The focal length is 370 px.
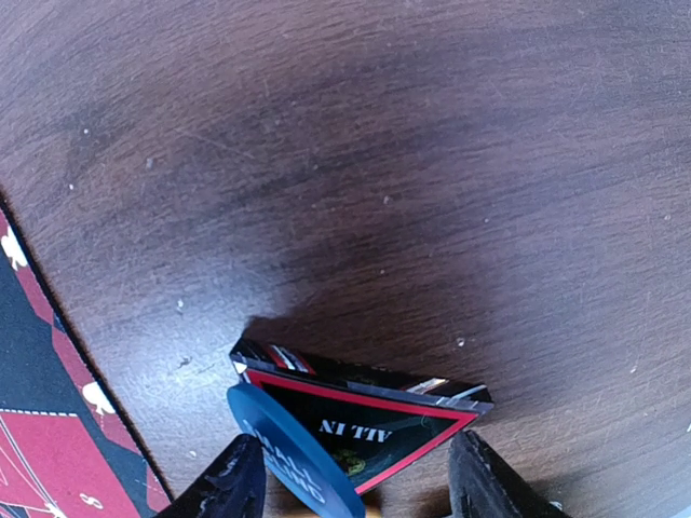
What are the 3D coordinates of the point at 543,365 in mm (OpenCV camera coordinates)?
(56, 32, 93)

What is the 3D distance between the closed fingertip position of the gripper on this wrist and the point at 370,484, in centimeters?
1.5

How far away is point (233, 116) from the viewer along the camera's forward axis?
0.253 ft

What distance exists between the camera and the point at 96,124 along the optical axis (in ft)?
0.255

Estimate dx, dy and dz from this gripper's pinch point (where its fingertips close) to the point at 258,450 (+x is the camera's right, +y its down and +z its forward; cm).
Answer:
(-2.6, -0.3, -0.6)

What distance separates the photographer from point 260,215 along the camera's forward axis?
8.4 centimetres

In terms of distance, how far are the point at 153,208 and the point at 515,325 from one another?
0.325 ft

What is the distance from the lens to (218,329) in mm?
93

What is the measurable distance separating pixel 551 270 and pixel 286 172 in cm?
7.0

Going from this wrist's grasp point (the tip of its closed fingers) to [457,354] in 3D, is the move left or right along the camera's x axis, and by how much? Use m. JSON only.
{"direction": "right", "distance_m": 0.027}

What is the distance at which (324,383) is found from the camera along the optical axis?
3.33 inches

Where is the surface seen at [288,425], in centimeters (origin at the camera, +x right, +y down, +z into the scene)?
(-1.4, 3.8, 7.5)

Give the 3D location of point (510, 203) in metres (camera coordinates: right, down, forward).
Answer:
(0.038, -0.012, 0.081)

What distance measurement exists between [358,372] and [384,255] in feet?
0.101

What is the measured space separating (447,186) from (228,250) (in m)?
0.054

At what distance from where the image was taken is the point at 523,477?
10.8 centimetres

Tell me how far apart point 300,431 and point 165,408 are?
0.059m

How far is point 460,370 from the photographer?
94mm

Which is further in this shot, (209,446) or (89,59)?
(209,446)

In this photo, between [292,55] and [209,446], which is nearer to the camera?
[292,55]

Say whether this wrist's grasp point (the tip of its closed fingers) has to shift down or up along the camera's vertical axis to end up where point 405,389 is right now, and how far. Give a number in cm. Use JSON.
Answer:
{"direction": "up", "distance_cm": 2.1}

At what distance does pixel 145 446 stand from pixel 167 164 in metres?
0.104

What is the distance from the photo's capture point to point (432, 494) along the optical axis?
11.0cm

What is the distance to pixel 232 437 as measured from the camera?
0.105 metres
